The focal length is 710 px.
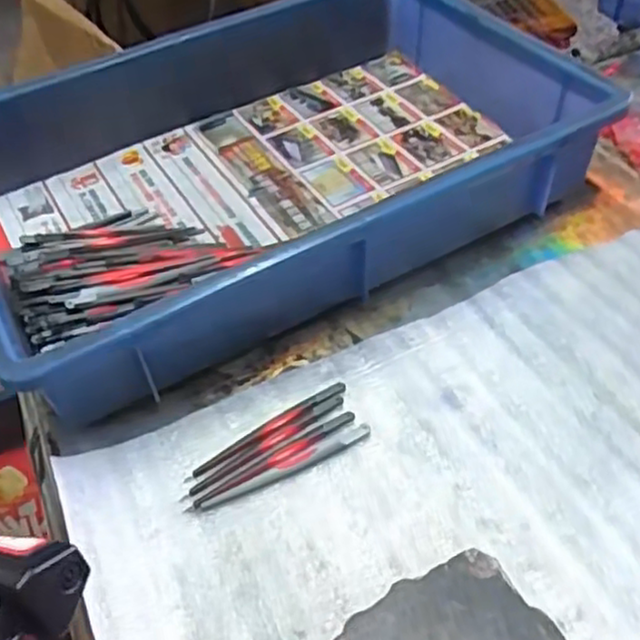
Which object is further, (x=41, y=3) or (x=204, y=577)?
(x=41, y=3)

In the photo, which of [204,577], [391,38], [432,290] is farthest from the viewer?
[391,38]

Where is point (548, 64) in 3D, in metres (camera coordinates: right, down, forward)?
(0.165, -0.183, 0.533)

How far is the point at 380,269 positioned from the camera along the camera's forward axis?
0.47 m

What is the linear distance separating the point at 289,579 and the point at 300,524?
0.106 feet

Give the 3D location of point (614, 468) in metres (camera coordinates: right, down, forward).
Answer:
(0.158, 0.080, 0.379)

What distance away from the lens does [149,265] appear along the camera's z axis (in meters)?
0.46

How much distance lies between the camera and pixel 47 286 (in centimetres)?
44.6

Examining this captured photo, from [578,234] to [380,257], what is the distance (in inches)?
6.28

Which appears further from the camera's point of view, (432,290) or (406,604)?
(432,290)

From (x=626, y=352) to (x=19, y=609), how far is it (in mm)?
365

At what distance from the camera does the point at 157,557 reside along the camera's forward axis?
361mm

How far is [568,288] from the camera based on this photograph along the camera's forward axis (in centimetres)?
48.0

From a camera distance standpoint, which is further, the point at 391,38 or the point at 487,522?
the point at 391,38

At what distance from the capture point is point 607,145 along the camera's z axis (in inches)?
22.98

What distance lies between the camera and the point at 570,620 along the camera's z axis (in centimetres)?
32.7

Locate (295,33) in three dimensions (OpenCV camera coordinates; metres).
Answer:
(-0.022, -0.248, 0.641)

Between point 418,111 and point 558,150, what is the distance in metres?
0.20

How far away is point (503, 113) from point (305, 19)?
0.626 feet

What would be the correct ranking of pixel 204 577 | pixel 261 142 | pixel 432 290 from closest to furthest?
pixel 204 577
pixel 432 290
pixel 261 142

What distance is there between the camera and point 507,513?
0.36 meters

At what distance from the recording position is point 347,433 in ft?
1.34

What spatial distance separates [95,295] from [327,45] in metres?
0.35
